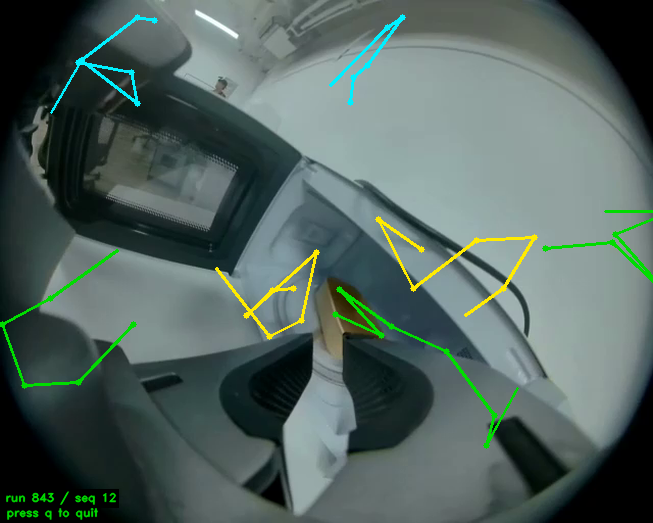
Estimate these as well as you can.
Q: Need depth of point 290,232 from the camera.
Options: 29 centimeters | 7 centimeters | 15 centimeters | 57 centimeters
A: 29 centimeters
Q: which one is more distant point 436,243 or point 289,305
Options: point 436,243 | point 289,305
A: point 289,305
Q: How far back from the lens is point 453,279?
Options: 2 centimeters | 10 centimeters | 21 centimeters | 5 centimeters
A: 10 centimeters
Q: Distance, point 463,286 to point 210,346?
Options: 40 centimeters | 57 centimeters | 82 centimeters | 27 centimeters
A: 27 centimeters
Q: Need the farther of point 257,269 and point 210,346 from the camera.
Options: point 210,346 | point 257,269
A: point 257,269
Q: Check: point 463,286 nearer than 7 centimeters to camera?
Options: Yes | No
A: No
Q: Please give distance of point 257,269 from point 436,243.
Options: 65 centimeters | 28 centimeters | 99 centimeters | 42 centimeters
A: 28 centimeters
